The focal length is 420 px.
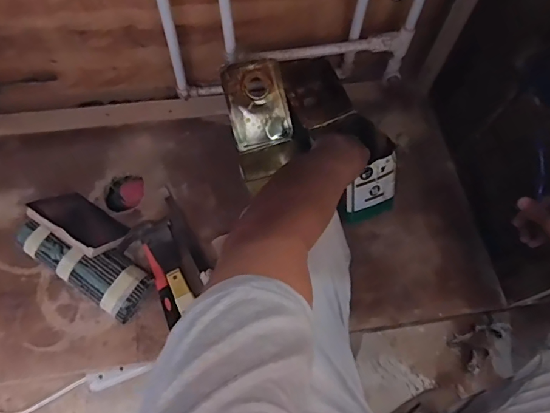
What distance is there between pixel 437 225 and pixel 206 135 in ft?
1.692

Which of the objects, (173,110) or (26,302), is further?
(173,110)

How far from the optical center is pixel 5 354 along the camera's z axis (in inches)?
27.46

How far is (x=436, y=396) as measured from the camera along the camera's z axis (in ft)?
2.509

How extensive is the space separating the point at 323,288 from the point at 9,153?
750mm

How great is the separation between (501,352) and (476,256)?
203 mm

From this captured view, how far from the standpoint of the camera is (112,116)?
897 mm

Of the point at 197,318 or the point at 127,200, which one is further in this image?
the point at 127,200

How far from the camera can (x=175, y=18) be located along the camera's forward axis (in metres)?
0.797

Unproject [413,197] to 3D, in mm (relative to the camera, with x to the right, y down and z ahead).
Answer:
(273, -17, 833)

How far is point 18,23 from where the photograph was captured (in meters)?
0.760

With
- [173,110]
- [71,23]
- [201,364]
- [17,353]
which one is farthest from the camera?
[173,110]

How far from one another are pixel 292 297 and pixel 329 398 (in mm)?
225

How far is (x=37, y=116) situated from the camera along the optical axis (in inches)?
35.23

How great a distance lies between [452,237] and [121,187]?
67.1cm

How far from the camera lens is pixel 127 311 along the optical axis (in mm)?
714

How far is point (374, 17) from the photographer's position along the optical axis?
881 mm

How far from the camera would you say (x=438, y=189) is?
909 mm

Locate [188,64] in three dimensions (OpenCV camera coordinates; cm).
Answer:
(-18.6, -30.6, 90.5)

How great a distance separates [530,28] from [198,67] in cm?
61.8

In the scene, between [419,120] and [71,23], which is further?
[419,120]

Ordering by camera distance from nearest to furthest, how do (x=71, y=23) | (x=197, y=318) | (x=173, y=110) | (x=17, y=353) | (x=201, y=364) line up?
(x=201, y=364), (x=197, y=318), (x=17, y=353), (x=71, y=23), (x=173, y=110)

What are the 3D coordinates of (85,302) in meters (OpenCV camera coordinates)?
(-0.335, 0.170, 0.747)
